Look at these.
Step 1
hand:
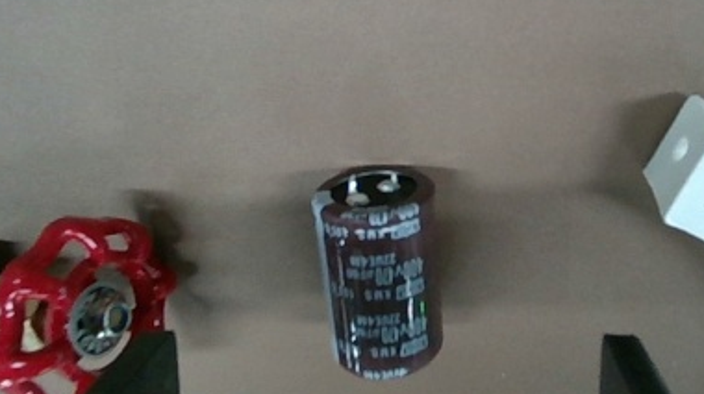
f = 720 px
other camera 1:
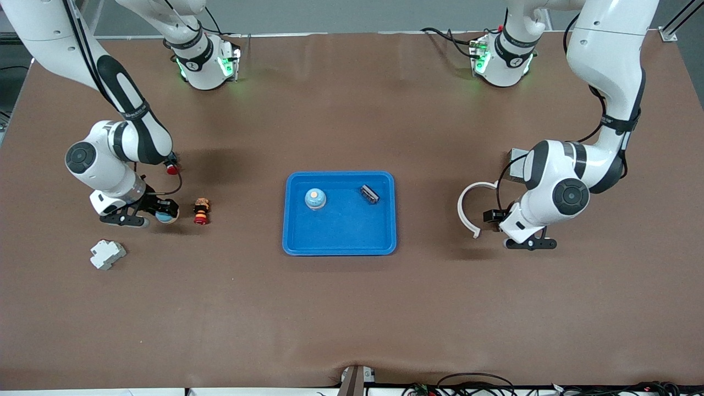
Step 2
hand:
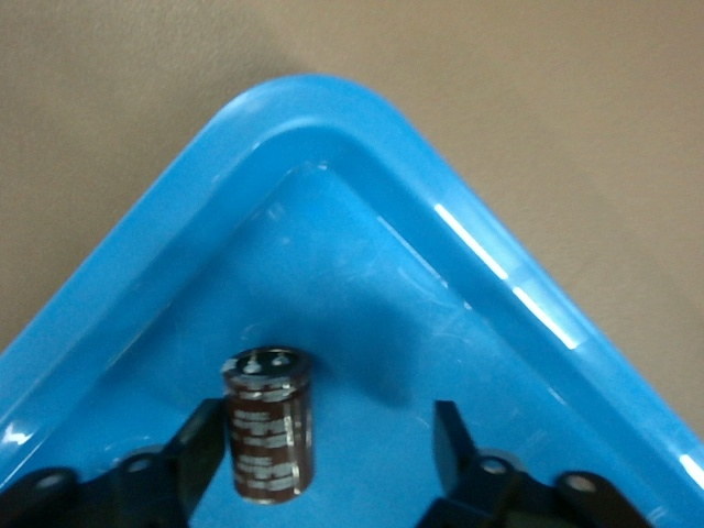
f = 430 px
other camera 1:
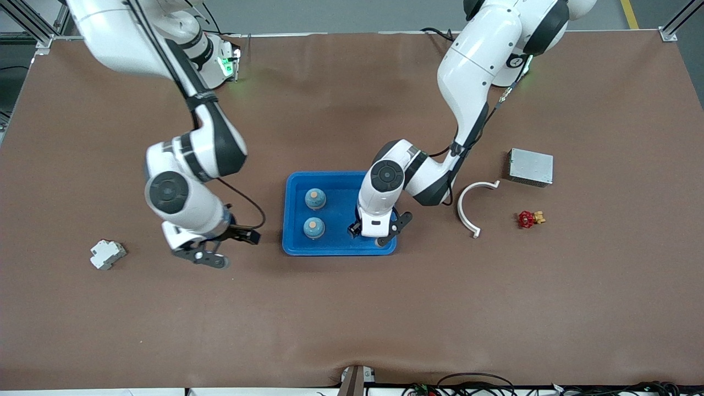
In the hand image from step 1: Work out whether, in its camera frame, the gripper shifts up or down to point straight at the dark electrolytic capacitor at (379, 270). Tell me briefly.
That's a move up.

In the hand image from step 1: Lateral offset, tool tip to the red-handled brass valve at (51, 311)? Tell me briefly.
Close to 7.7 centimetres left.

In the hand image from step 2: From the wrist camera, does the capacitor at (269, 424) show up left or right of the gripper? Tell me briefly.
Left.

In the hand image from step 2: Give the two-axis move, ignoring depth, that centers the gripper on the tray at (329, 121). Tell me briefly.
Translate 0.3 centimetres right and 10.6 centimetres up.

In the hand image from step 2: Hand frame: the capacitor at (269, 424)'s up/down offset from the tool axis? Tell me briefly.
Shift 1.8 centimetres up to line up.

